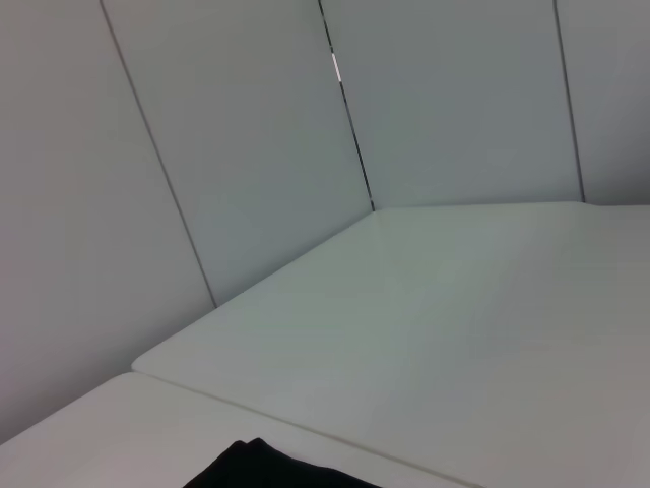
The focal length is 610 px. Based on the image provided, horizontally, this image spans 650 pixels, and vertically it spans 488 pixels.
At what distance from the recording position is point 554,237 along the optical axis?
33.58 inches

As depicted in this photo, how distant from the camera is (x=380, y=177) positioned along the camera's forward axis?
3.835 ft

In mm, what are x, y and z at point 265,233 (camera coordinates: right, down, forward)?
(-112, -22, 1049)

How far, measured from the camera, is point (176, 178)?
3.039 feet

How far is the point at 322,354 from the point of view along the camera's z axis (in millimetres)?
722

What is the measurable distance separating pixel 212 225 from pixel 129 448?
1.343 feet

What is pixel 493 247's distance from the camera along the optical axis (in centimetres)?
87.7

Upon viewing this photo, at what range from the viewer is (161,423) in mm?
681

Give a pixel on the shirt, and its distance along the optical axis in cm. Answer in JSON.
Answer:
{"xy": [264, 468], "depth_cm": 54.5}

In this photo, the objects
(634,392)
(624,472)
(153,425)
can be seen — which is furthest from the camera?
(153,425)

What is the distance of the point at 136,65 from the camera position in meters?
0.868

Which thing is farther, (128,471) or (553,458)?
(128,471)

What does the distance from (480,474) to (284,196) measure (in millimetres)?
679

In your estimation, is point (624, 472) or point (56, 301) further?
point (56, 301)

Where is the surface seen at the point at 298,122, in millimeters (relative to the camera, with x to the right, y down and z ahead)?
(-57, -215, 1069)

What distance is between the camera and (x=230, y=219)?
0.996m

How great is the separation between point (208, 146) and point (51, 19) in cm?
27.1

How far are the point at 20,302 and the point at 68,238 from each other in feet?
0.330
